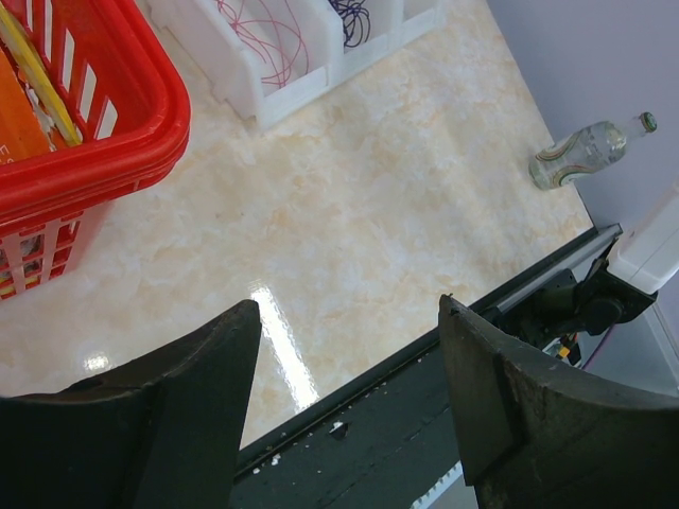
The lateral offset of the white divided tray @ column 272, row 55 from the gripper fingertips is 3.3 inches to the left.
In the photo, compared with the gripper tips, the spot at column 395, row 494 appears lower.
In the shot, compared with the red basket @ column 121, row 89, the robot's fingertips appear lower.
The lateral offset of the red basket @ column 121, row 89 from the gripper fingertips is 3.2 inches to the left.
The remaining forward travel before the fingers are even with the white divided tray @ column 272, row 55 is 14.8 inches.
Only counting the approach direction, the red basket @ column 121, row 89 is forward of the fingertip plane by 2.3 inches.
